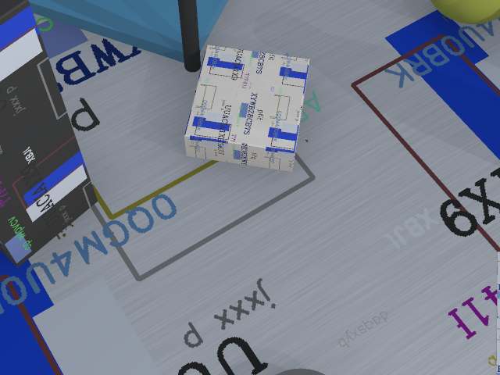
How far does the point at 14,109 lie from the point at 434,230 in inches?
11.39

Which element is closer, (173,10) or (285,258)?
(285,258)

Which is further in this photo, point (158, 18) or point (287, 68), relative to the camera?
point (158, 18)

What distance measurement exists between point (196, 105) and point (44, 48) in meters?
0.167

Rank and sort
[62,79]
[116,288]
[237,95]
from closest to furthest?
[116,288] < [237,95] < [62,79]

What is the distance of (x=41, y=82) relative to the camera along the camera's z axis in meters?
0.407

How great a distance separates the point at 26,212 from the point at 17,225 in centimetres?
1.1

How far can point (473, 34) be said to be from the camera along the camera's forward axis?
615 mm

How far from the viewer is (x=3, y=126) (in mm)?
406

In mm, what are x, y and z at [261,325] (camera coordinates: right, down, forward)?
(7, 89, 496)

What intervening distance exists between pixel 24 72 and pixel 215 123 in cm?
17.2

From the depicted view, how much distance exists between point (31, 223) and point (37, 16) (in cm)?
20.8

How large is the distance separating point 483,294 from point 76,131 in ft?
1.010

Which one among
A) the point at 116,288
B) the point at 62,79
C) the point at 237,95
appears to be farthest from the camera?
the point at 62,79

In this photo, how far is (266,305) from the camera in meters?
0.503

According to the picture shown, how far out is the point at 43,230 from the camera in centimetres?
50.7

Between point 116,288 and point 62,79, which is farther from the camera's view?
point 62,79

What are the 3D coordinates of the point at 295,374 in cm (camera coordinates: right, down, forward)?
(2.7, 11.2, 46.2)

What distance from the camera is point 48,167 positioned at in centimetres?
46.4

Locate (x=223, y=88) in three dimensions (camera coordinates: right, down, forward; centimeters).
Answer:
(-1.9, -7.1, 55.2)

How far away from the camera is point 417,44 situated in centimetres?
60.9

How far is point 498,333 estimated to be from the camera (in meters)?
0.495

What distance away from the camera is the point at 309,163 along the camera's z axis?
21.85 inches
